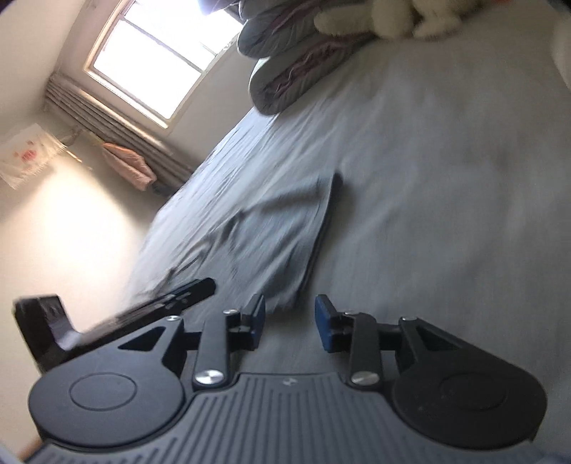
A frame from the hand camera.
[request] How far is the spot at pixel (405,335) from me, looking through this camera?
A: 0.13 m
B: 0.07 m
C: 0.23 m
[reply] B: 0.07 m
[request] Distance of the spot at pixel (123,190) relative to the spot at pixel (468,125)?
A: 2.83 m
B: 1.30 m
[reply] A: 2.83 m
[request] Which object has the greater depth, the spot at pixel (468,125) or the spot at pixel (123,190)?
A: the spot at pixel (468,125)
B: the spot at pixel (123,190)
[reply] B: the spot at pixel (123,190)
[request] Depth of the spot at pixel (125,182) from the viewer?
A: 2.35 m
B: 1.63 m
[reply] A: 2.35 m
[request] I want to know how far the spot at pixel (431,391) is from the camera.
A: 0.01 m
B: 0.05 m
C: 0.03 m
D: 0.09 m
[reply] B: 0.05 m
